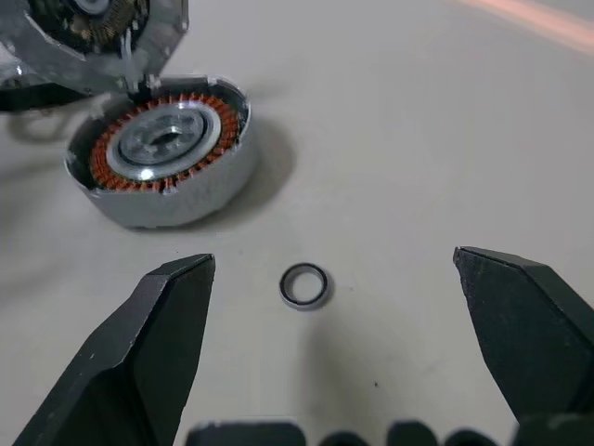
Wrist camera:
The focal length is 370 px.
Estimate the camera's range to the housing at (162, 148).
around 18 cm
How far is pixel (251, 168) away from the housing at (162, 148)?
around 4 cm
How far back is pixel (163, 235) relative to pixel (183, 387), as seen by the camera?
around 10 cm
How far is pixel (286, 176) from pixel (183, 387)?
around 13 cm
Need depth of pixel (564, 334) from the camera.
around 6 cm
depth of pixel (251, 168)
around 18 cm
